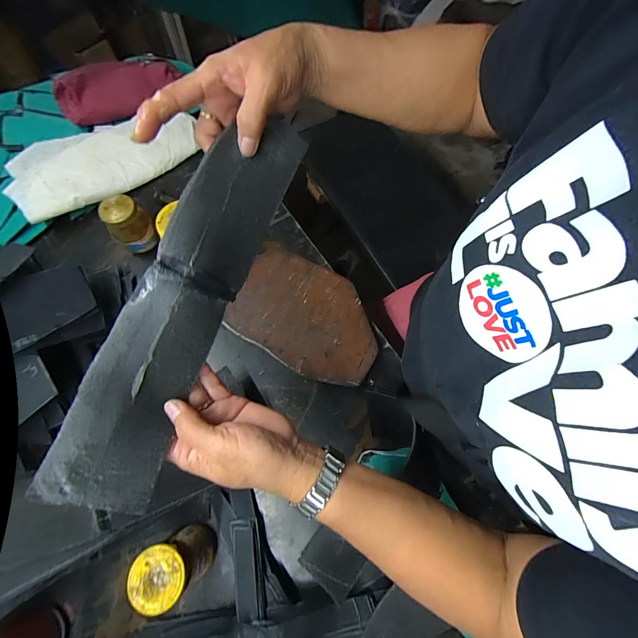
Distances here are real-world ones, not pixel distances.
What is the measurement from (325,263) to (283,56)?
335 millimetres

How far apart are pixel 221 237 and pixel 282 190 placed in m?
0.077

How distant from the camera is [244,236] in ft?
1.005

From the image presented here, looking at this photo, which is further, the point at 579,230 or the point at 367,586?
the point at 367,586

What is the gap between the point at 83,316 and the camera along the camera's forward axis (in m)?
0.459

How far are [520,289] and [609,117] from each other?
9.4cm

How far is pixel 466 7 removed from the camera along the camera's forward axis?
124.3 centimetres

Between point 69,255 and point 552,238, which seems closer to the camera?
point 552,238

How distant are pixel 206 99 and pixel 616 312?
32.4 cm

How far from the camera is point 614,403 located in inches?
6.07

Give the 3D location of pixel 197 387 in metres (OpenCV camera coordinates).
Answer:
(-0.108, 0.060, 0.289)

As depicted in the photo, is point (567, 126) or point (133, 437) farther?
point (133, 437)

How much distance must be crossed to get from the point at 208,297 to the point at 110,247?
1.423 feet

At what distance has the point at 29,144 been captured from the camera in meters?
0.606

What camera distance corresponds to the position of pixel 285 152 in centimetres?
30.4

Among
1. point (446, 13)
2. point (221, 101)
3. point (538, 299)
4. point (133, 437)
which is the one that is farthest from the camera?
point (446, 13)

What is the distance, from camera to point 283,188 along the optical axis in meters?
0.314

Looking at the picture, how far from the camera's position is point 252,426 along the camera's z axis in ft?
0.860

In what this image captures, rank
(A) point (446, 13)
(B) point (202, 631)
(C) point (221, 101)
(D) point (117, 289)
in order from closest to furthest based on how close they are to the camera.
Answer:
1. (C) point (221, 101)
2. (B) point (202, 631)
3. (D) point (117, 289)
4. (A) point (446, 13)

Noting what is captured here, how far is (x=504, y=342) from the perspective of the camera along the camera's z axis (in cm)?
23.3

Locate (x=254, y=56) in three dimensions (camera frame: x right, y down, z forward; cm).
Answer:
(-5.0, -20.6, 25.7)

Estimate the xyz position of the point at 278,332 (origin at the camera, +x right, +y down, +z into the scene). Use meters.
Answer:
(-0.064, 0.021, 0.516)

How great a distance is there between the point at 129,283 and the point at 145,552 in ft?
1.309
